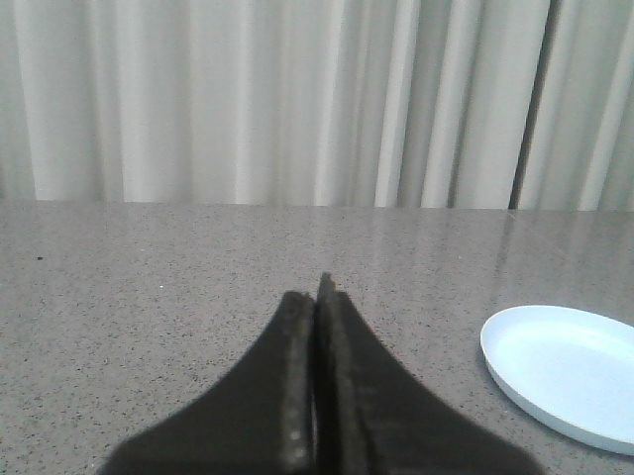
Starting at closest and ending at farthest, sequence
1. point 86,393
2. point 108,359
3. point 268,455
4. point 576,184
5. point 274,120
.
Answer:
point 268,455 < point 86,393 < point 108,359 < point 274,120 < point 576,184

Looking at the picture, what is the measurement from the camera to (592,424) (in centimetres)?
37.2

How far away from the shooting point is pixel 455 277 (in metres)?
0.59

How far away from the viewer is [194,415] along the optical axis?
0.218 ft

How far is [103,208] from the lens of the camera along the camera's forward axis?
2.473ft

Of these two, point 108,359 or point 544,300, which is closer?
point 108,359

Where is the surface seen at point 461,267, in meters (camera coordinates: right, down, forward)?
(0.183, 0.067, 0.623)

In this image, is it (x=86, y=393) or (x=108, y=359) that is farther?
(x=108, y=359)

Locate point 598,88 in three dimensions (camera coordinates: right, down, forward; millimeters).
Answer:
(474, -214, 826)

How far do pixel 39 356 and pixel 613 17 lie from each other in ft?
2.99

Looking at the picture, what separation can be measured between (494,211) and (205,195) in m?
0.49

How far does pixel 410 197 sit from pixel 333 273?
0.32 meters

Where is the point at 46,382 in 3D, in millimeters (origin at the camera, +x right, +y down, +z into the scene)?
(-214, 131, 385)

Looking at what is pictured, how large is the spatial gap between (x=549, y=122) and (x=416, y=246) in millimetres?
356

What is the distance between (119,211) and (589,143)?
0.80 metres

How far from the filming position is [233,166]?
790 mm

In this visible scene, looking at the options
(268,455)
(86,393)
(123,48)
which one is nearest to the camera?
(268,455)

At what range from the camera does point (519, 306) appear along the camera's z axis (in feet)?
1.77

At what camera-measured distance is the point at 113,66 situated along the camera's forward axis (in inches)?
28.45

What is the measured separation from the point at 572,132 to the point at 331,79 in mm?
440

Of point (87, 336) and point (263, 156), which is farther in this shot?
point (263, 156)

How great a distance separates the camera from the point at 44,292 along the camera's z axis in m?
0.51

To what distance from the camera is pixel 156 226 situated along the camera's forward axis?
0.70 meters
